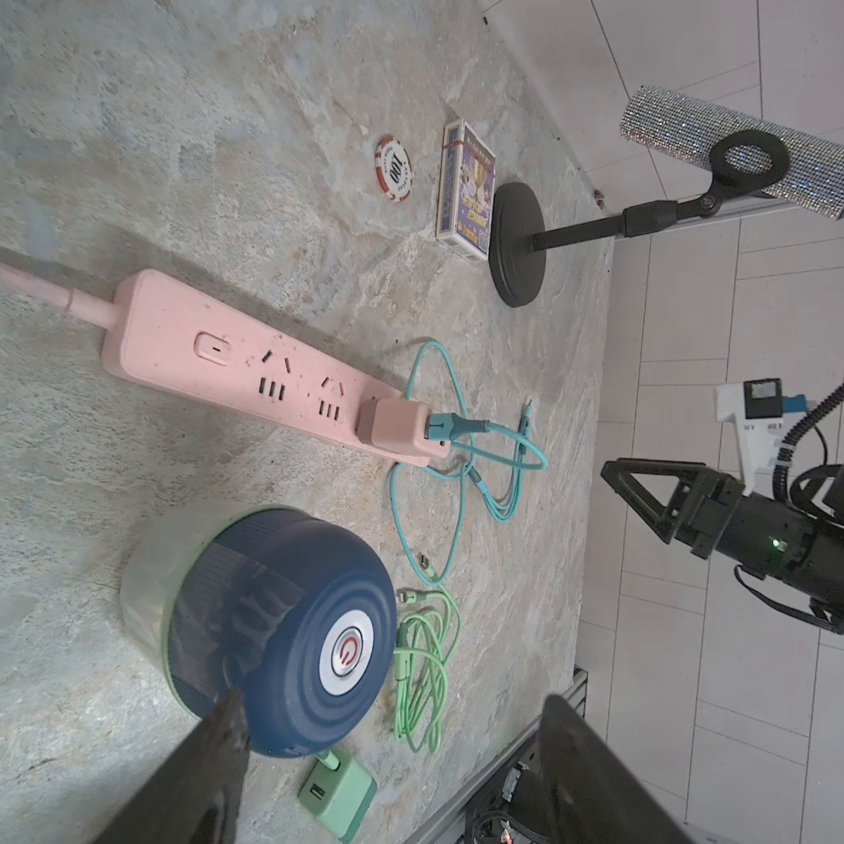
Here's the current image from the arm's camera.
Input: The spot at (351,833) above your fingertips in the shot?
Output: no
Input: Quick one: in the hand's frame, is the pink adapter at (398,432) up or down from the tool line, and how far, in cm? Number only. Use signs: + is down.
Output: 2.8
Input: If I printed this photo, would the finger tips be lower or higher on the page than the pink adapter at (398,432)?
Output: lower
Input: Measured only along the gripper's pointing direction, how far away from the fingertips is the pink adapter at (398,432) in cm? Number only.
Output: 18.0
